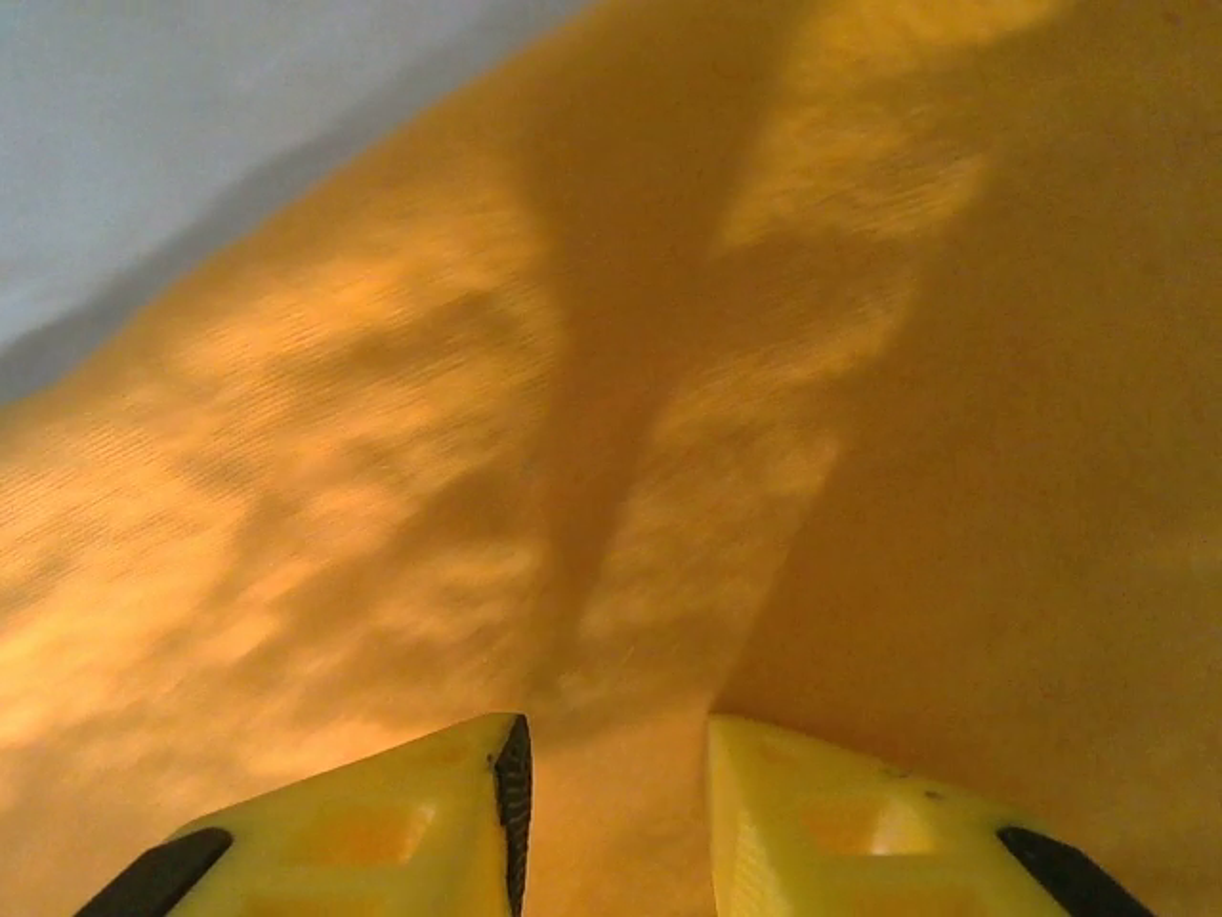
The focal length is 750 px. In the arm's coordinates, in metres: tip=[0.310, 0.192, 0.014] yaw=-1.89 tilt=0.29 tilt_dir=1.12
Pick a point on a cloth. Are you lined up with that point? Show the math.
Cloth: at (753, 362)
Where the gripper would land: (620, 740)
Error right in the image ≈ 0.013 m
Error up in the image ≈ 0.050 m
Image right, in the arm's axes = (cos(yaw), sin(yaw)) = (cos(-1.89), sin(-1.89)) = (-0.314, -0.949)
Image up, in the arm's axes = (-sin(yaw), cos(yaw)) = (0.949, -0.314)
Move = error right × image right + error up × image up = 0.013 × (-0.314, -0.949) + 0.050 × (0.949, -0.314) = (0.043, -0.028) m
Target = tip + move = (0.310, 0.192) + (0.043, -0.028) = (0.353, 0.164) m
Length of the move = √(0.043² + (-0.028)²) = 0.051 m
Lined up (within 0.02 m)? 0.051 ≥ 0.02, so no
